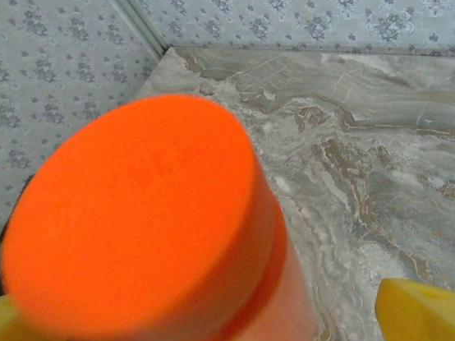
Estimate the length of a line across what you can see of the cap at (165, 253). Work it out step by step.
Actual span ≈ 5.1 cm
Endpoints: (63, 144), (229, 322)
Apparent span = √((229 − 63)² + (322 − 144)²) = 243 px
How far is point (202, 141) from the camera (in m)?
0.061
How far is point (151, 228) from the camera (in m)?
0.053
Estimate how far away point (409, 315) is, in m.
0.079
